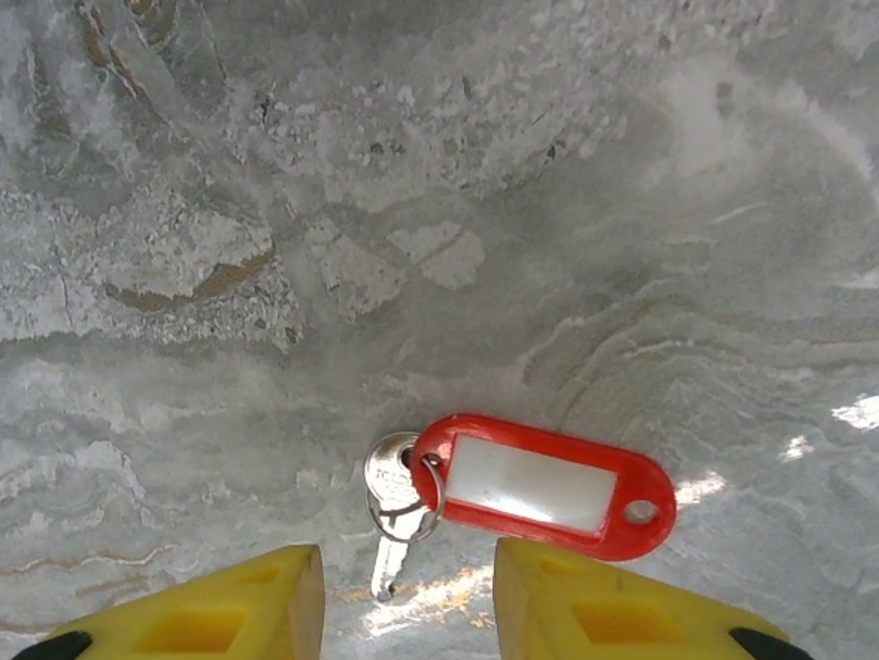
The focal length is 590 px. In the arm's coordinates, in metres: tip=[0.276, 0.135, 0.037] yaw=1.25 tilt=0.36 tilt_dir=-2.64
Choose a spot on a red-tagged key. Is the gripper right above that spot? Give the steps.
Red-tagged key: pixel (596, 499)
Going straight down, the gripper lands at: (438, 509)
Offset right in the image ≈ 0.029 m
Offset up in the image ≈ 0.004 m
Image right, in the arm's axes = (cos(yaw), sin(yaw)) = (cos(1.25), sin(1.25)) = (0.315, 0.949)
Image up, in the arm's axes = (-sin(yaw), cos(yaw)) = (-0.949, 0.315)
Move = offset right × image right + offset up × image up = 0.029 × (0.315, 0.949) + 0.004 × (-0.949, 0.315) = (0.005, 0.029) m
Target = tip + move = (0.276, 0.135) + (0.005, 0.029) = (0.281, 0.164) m
Length of the move = √(0.005² + 0.029²) = 0.029 m
Lined up (within 0.02 m)? 0.029 ≥ 0.02, so no
